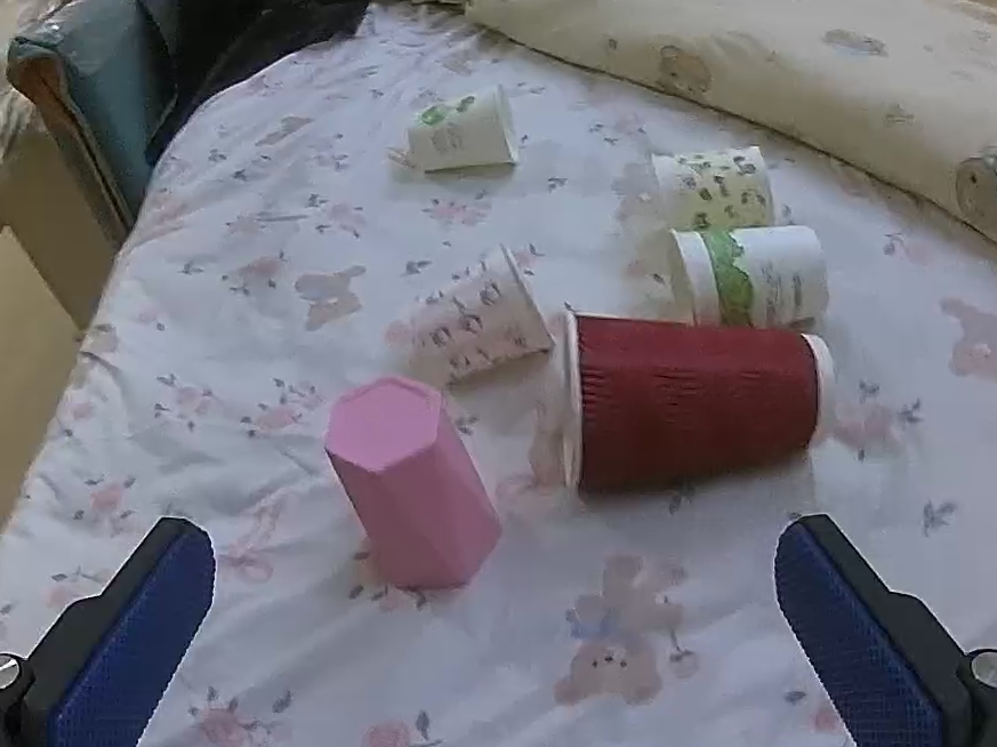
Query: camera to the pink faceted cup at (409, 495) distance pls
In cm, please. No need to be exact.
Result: 28 centimetres
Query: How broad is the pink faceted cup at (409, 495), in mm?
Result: 55 millimetres
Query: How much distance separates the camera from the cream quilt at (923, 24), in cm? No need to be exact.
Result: 50 centimetres
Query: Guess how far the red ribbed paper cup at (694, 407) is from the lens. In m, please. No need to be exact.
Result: 0.30 metres
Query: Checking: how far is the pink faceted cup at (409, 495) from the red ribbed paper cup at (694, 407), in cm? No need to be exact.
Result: 13 centimetres
